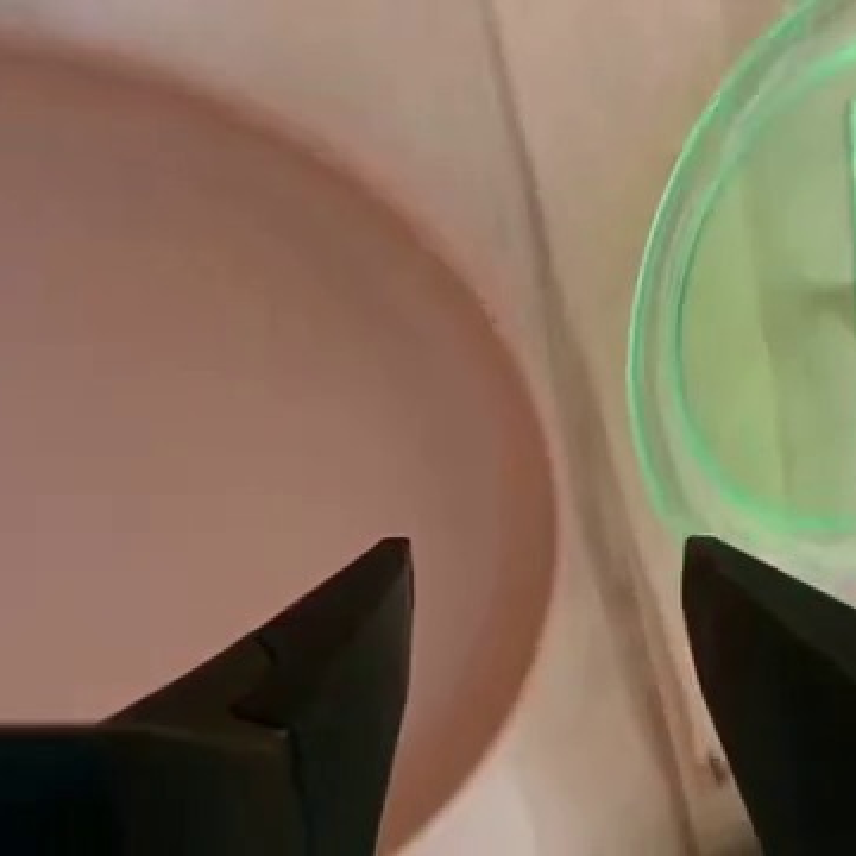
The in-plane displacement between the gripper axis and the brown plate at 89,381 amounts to 80 millimetres left and 17 millimetres up.
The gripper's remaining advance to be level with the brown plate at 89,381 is 33 millimetres.
